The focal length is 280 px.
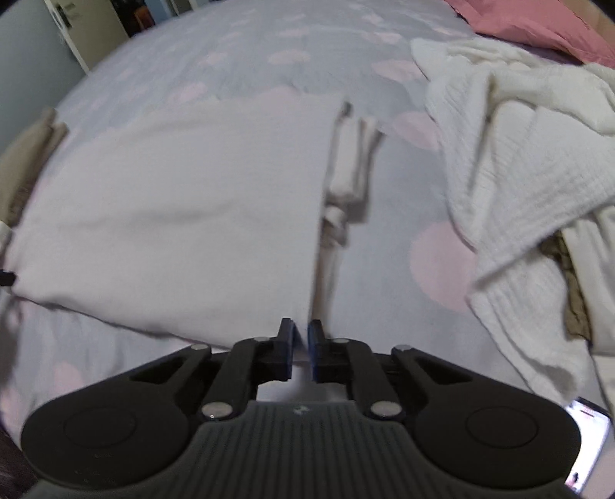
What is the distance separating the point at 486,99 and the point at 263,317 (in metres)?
0.27

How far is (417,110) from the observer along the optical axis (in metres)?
0.27

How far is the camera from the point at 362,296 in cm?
18.3

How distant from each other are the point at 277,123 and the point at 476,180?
188mm

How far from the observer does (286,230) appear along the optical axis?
0.633 ft

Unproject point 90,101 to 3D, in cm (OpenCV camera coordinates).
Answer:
(-59.7, -44.3, 55.3)

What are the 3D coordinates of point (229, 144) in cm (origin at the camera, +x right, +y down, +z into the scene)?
(-7.0, -10.9, 25.6)

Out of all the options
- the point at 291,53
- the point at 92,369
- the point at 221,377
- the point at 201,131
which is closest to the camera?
the point at 221,377

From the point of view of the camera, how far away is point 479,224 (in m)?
0.18

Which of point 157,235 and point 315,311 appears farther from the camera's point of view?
point 157,235

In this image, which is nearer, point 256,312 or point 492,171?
point 256,312

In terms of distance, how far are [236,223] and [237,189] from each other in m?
0.03

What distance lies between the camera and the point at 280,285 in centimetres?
17.8

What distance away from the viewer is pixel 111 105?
1.498 feet

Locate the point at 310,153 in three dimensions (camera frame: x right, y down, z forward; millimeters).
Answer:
(6, -83, 219)

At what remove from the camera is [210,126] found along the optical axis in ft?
0.93

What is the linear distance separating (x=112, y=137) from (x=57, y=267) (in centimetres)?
20.8

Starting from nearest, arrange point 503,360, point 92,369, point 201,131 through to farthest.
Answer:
point 503,360, point 92,369, point 201,131

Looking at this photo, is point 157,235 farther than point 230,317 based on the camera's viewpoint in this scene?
Yes

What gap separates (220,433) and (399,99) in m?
0.34

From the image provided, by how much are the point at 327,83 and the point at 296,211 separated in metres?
0.23

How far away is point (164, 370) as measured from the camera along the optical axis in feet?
0.24

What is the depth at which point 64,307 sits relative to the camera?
0.22m
